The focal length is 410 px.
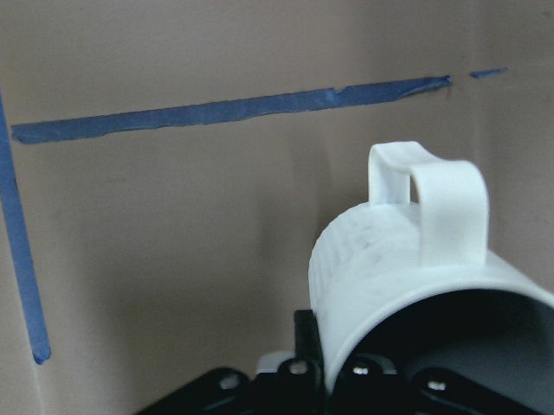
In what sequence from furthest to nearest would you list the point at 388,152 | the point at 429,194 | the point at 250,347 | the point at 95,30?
1. the point at 250,347
2. the point at 95,30
3. the point at 388,152
4. the point at 429,194

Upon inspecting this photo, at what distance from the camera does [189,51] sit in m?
0.204

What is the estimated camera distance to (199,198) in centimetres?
21.4

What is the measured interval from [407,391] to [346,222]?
8.3 centimetres

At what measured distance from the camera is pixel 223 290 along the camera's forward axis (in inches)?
8.69

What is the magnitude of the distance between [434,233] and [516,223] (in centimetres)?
12.5

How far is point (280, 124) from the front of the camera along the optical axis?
0.692ft

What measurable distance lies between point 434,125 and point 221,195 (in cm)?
11.9

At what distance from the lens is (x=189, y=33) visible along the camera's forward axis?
0.666ft

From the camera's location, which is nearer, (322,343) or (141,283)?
(322,343)

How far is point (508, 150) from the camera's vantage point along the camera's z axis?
0.716 feet

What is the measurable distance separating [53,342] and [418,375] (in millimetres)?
200

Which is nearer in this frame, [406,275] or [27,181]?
[406,275]

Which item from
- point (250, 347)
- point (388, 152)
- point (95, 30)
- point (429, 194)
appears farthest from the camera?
point (250, 347)

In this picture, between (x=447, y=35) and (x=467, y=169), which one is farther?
(x=447, y=35)

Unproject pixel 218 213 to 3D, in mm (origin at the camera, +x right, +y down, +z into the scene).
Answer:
(-35, 3, 215)

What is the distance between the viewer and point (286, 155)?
0.699 feet

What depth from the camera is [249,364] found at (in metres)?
0.227

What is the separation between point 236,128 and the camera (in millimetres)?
210

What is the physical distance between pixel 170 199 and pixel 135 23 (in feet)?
0.293

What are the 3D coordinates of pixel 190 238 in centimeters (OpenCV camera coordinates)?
(-5.0, 1.7, 21.6)

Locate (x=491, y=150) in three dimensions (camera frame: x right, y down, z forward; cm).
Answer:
(11.1, -3.1, 21.8)

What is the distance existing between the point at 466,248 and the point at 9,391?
247 millimetres
